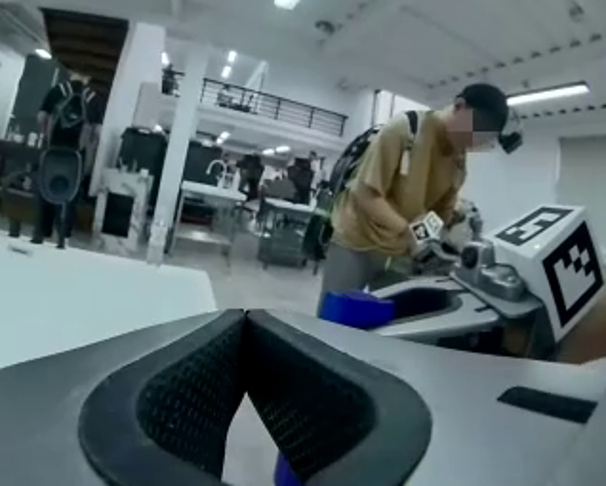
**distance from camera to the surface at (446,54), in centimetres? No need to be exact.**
293 centimetres.

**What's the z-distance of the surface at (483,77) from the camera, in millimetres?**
3206 millimetres.

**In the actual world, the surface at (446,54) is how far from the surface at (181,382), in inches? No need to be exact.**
159 inches.

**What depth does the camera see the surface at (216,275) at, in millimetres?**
2764 millimetres.

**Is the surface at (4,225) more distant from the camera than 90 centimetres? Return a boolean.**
True

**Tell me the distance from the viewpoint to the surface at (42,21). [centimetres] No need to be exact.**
209 centimetres.

